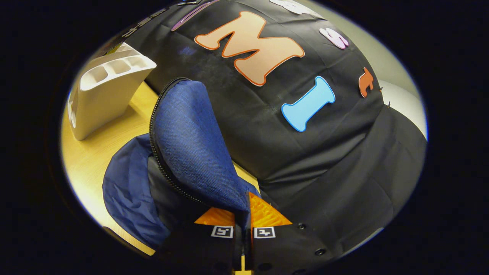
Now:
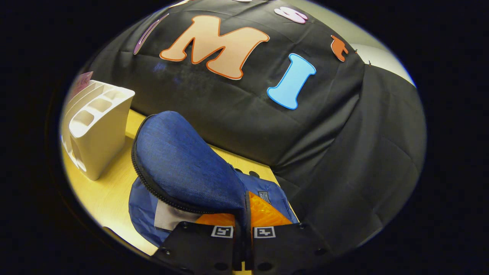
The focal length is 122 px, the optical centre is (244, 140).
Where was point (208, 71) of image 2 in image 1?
[233, 68]
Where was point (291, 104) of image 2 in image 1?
[299, 125]
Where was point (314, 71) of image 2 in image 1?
[333, 100]
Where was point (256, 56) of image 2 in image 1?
[284, 69]
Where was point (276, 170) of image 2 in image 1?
[262, 184]
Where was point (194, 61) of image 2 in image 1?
[224, 54]
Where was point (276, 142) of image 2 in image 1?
[271, 158]
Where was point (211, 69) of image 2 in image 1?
[237, 67]
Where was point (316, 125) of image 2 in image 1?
[316, 152]
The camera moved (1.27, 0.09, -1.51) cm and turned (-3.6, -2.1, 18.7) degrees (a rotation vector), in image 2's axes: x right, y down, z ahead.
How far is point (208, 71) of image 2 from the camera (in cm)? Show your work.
In image 1: (233, 68)
Lens distortion: too large to triangulate
Depth by eye ≈ 38.6 cm
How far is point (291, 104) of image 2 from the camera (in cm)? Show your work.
In image 1: (299, 125)
Lens distortion: too large to triangulate
Depth by eye ≈ 50.9 cm
